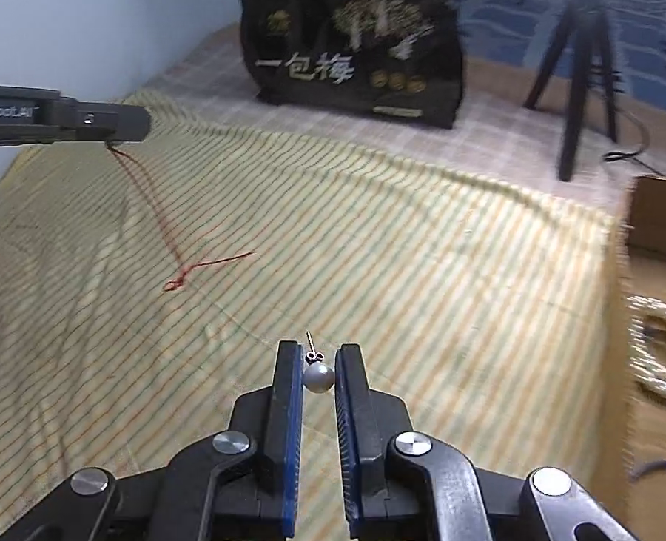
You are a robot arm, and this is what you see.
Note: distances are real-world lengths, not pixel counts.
* **the spot at <559, 415> ↔ the spot at <545, 189> distance:** 207 mm
* **the spot at <72, 57> vs the spot at <559, 415> nearer camera:** the spot at <559, 415>
* **the spot at <321, 98> range from camera:** 457 mm
* **the spot at <545, 189> depth:** 356 mm
* **depth at the spot at <227, 505>:** 70 mm
